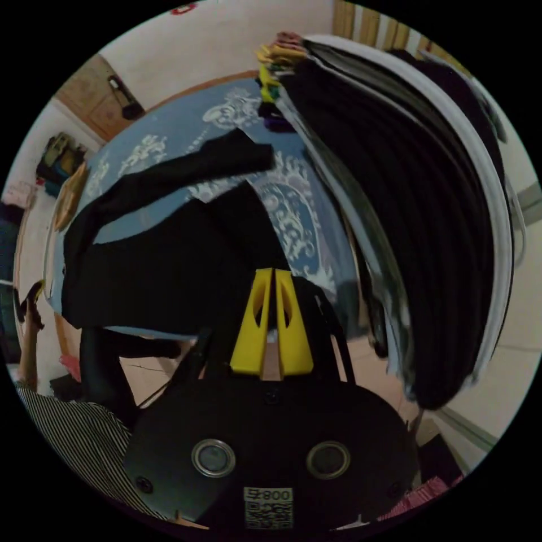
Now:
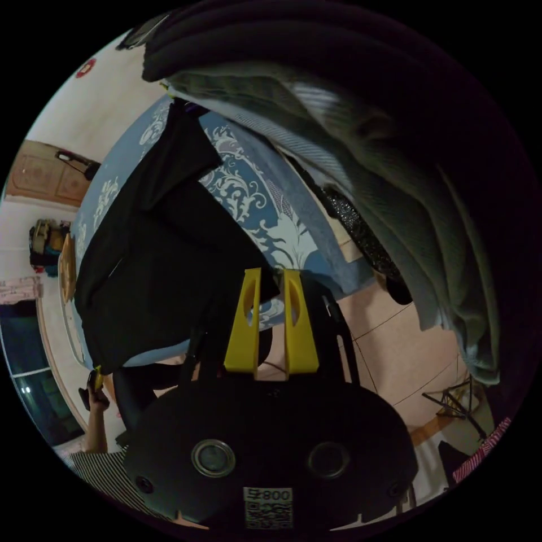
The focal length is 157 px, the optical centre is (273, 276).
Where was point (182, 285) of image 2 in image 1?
[217, 288]
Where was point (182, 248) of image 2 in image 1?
[229, 255]
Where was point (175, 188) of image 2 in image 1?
[237, 195]
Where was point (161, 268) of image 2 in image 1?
[198, 262]
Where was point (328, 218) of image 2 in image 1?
[361, 298]
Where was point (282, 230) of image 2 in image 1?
[317, 280]
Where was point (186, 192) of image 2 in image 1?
[247, 206]
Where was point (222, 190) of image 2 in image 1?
[281, 224]
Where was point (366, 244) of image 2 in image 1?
[376, 324]
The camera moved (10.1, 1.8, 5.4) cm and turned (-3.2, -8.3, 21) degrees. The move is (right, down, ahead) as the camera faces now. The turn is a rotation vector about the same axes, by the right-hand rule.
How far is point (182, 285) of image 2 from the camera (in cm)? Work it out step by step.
In image 1: (217, 288)
Lens distortion: too large to triangulate
Depth by eye ≈ 23.7 cm
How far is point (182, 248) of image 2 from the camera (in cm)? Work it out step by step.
In image 1: (229, 255)
Lens distortion: too large to triangulate
Depth by eye ≈ 23.7 cm
